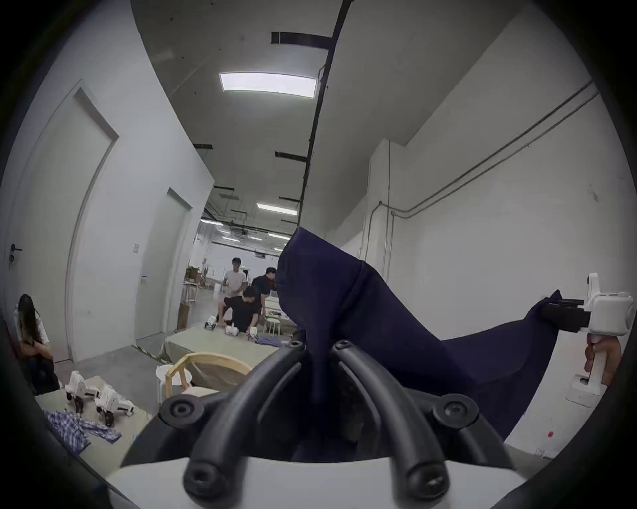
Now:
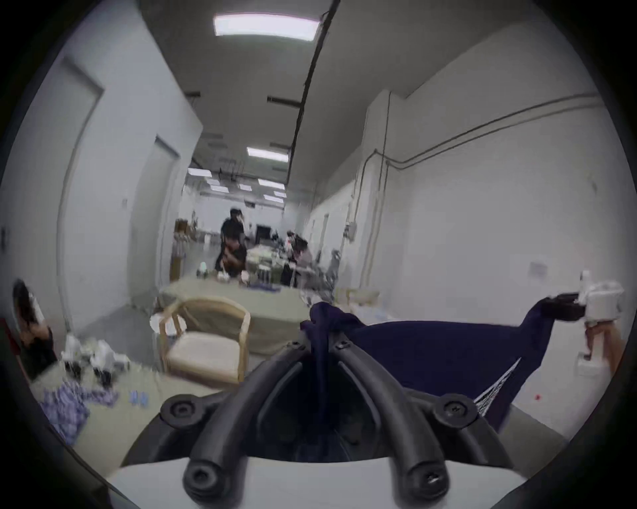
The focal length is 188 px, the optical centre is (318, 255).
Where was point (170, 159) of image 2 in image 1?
[182, 210]
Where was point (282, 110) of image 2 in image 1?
[290, 165]
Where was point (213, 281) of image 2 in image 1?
[221, 333]
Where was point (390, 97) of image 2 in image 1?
[390, 146]
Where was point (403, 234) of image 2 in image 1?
[412, 283]
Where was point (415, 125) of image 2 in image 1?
[416, 172]
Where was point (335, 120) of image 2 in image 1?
[340, 172]
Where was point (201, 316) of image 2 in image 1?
[208, 369]
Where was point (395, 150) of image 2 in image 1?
[400, 200]
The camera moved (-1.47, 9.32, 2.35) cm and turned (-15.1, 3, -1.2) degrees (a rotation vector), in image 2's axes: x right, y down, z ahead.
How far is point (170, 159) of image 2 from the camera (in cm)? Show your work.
Match in image 1: (182, 210)
Lens distortion: too large to triangulate
Depth by eye ≈ 219.5 cm
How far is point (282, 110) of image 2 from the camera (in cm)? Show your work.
Match in image 1: (290, 165)
Lens distortion: too large to triangulate
Depth by eye ≈ 454.7 cm
